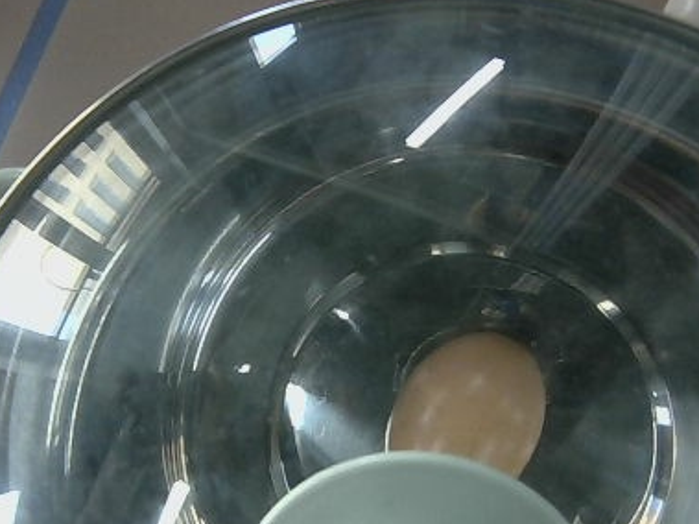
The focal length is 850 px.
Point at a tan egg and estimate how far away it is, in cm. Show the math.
Location: (471, 401)
Edge pixels: (405, 383), (544, 412)
Span in pixels = sqrt((544 - 405)^2 + (412 - 383)^2) = 142 px
Physical span: about 4.4 cm
Distance = focal length * physical span / span in pixels = 850 * 4.4 / 142 = 26.3 cm
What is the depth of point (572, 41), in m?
0.19
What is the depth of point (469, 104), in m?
0.21
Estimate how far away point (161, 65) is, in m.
0.18
